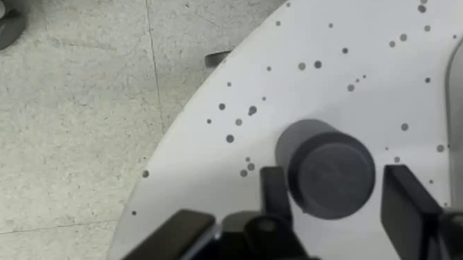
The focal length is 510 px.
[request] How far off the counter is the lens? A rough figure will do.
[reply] 0.21 m
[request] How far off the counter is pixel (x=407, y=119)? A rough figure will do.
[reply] 0.00 m
